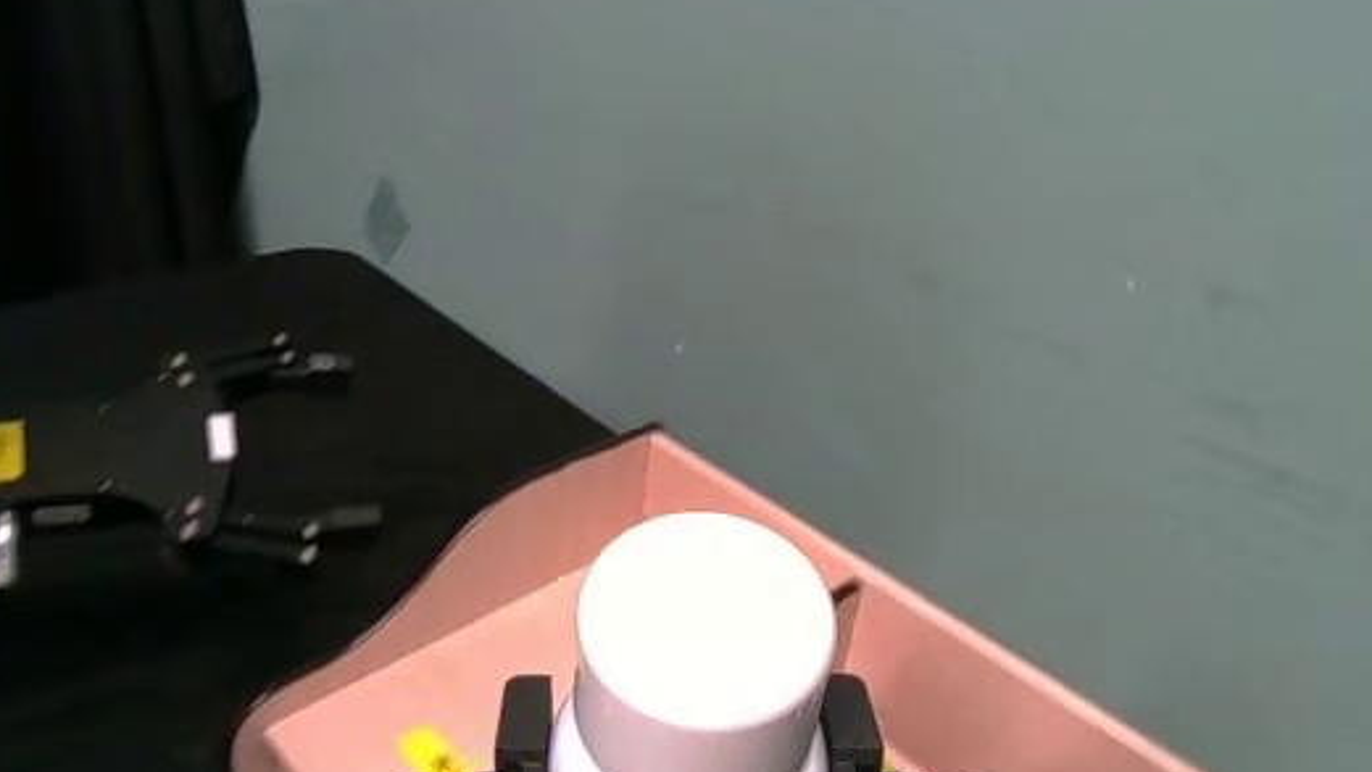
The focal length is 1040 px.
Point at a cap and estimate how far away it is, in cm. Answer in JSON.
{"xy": [704, 609], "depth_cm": 13.7}
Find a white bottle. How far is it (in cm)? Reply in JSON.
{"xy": [686, 754], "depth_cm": 12.6}
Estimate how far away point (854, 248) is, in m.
0.506
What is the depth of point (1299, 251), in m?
0.362
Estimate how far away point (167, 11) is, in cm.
88.6
